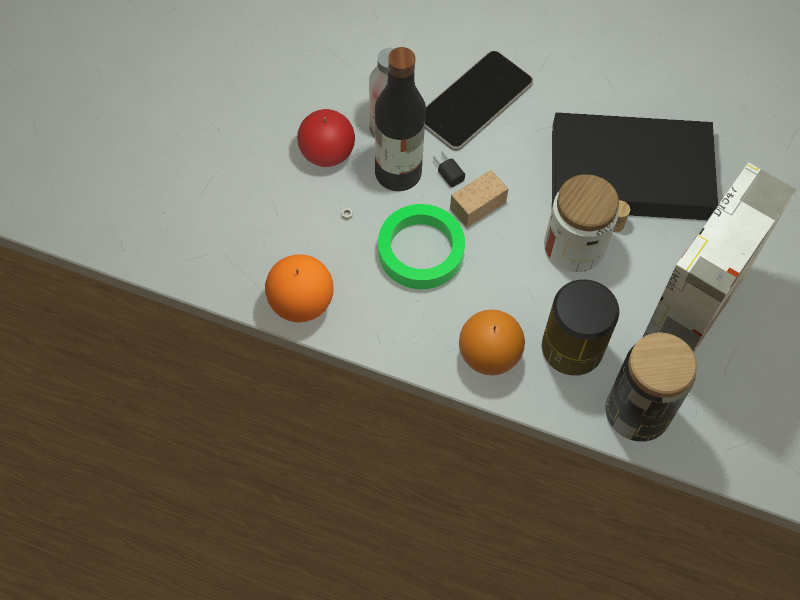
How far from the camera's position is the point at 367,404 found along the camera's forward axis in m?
2.23

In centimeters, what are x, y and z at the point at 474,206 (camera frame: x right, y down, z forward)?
(9.1, -11.5, 148.3)

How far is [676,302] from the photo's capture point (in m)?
1.31

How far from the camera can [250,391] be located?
2.23 meters

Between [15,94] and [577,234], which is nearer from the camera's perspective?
[577,234]

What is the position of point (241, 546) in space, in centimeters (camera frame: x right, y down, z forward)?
(-27.5, 42.8, 210.2)

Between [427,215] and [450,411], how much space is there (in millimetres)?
797

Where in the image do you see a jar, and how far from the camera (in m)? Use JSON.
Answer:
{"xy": [581, 223], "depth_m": 1.384}

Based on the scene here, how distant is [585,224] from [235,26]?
582 mm

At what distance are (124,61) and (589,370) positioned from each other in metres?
0.74

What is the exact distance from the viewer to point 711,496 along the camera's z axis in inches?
54.04

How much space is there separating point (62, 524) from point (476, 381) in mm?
1018

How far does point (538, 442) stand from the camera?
2.20 m

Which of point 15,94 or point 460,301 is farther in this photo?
point 15,94

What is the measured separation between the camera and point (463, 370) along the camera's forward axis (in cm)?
142.2

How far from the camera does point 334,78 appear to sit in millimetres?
1608

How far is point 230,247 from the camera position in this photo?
4.889ft

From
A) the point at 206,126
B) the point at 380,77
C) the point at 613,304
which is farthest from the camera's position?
the point at 206,126
